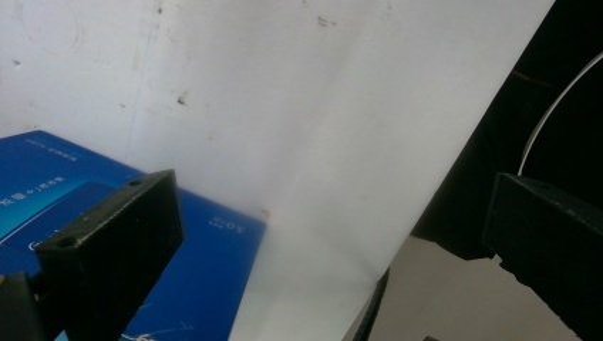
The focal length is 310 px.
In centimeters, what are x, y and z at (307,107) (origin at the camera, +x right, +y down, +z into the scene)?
(0.5, -5.8, 28.0)

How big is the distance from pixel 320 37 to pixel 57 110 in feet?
0.858

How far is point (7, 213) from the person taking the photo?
202 mm

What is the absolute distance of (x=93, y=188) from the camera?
259 millimetres

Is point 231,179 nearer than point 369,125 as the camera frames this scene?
No

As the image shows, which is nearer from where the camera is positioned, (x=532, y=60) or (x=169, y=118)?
(x=169, y=118)

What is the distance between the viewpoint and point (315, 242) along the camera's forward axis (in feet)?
1.085

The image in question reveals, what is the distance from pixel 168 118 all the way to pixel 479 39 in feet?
0.926

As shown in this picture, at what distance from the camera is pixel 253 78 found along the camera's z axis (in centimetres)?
27.4

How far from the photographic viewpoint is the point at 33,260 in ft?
0.595

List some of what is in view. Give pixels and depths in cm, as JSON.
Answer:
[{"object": "blue box", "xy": [192, 262], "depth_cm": 23.4}]

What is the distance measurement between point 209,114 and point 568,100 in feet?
1.201

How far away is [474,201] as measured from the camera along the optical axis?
389mm

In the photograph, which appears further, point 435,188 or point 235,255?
point 435,188

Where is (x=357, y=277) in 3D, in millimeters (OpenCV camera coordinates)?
(62, 120, 345)

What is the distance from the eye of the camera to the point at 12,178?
23.2 centimetres

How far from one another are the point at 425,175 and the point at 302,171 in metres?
0.119

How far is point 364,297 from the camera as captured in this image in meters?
0.354
